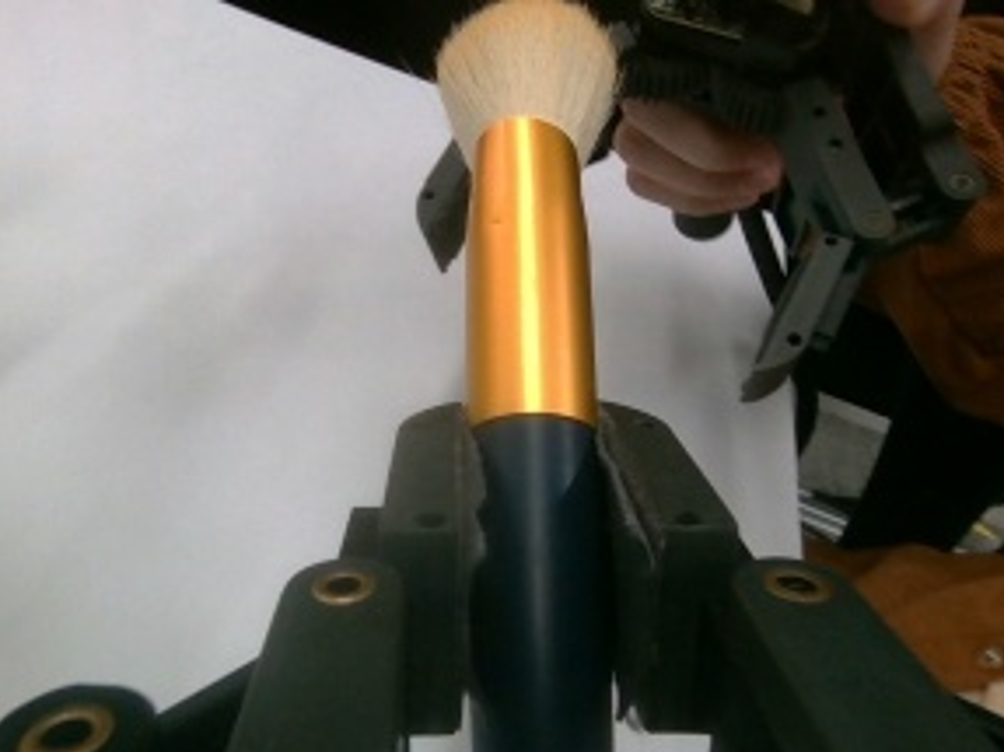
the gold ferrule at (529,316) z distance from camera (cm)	8.8
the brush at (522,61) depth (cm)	9.9
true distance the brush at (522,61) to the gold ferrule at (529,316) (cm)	3.6
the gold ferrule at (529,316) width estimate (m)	0.014
